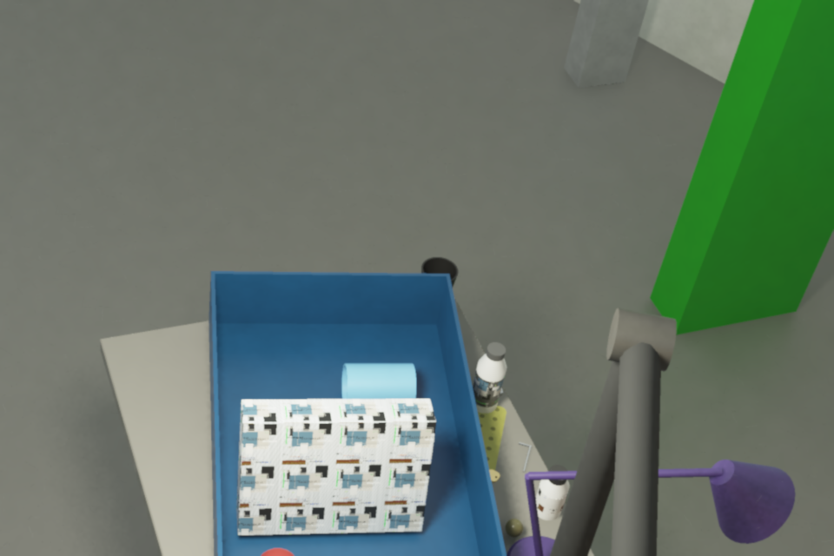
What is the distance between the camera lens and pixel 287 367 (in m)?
2.282

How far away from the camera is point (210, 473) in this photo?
2.106m

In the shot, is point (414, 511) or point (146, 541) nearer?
point (414, 511)

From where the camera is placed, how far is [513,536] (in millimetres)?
2084

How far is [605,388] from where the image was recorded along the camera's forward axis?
1624 mm

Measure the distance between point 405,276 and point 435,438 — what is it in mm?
282

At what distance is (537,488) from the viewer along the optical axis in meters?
2.171

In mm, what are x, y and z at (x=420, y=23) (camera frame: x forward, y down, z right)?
(4479, -831, 13)

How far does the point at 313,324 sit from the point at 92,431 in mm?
952

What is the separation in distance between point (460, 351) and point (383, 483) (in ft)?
0.967

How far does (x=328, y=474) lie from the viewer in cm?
198.0

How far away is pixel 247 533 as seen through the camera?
2013mm

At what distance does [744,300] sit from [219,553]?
2.067 metres

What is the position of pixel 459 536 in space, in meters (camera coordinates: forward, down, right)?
(2.080, 0.391, 0.064)

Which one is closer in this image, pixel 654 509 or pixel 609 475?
pixel 654 509

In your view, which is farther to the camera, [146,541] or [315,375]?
[146,541]

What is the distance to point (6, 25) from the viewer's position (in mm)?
4163
